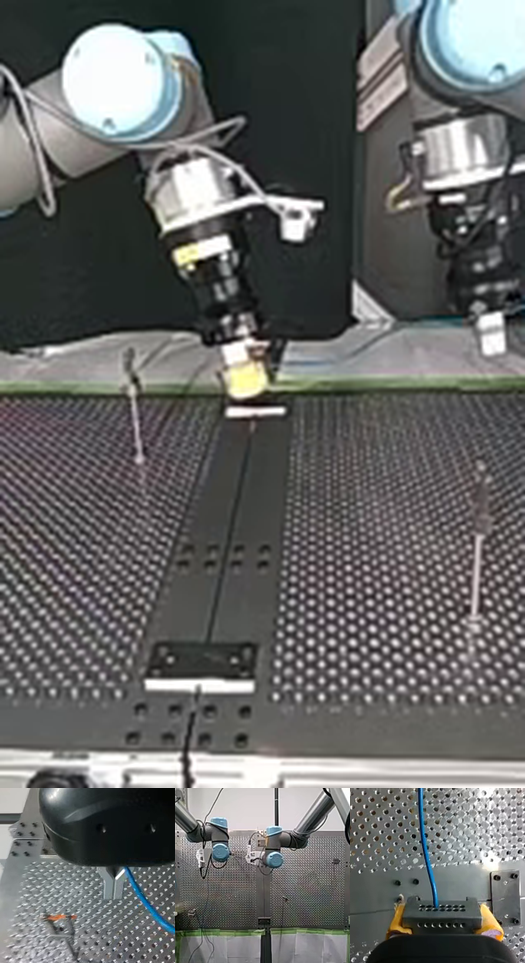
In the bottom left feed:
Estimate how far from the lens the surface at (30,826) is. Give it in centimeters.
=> 55.8 cm
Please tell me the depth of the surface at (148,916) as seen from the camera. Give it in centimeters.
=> 40.7 cm
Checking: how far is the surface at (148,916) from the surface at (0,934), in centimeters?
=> 27.3 cm
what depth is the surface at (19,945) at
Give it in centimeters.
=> 39.6 cm
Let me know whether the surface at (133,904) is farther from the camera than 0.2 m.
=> yes
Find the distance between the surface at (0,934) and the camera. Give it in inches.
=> 16.2 in
